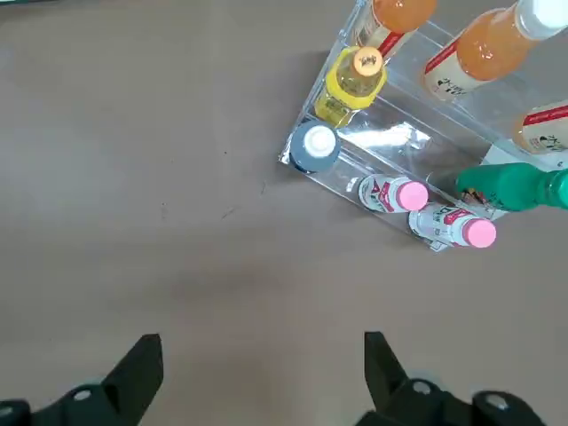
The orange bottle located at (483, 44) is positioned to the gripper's right.
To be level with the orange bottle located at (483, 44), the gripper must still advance 185 mm.
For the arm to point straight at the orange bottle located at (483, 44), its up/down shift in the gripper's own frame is 192 mm up.
